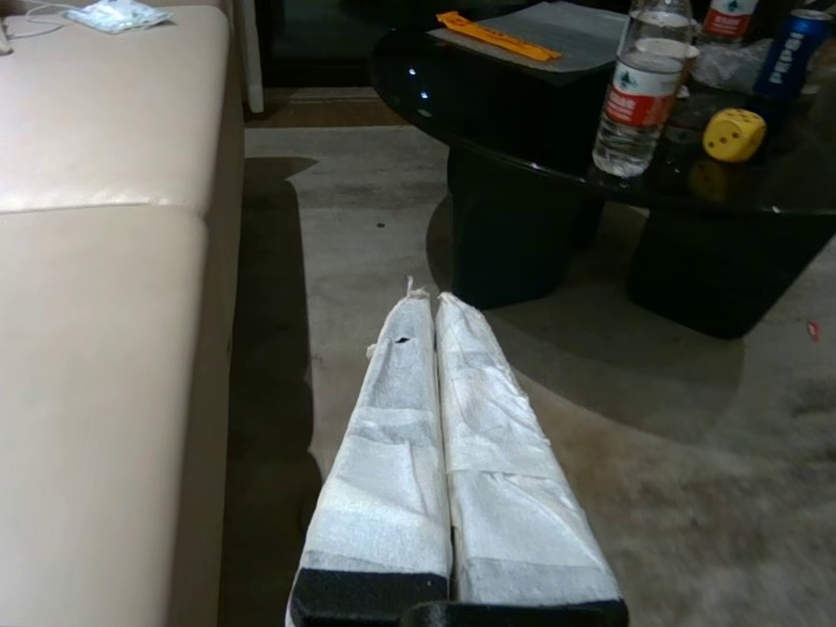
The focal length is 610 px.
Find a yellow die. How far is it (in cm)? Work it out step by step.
Pixel: (736, 127)
Edge pixels: (709, 123), (757, 147)
Size in the image = √((757 − 709)² + (147 − 123)²) = 54 px
Physical size ≈ 6.4 cm
Distance from the camera = focal length × physical size ÷ size in the image = 610 × 6.4 ÷ 54 = 72.3 cm
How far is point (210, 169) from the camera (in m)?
0.734
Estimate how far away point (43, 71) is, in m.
0.899
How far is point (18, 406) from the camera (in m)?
0.407
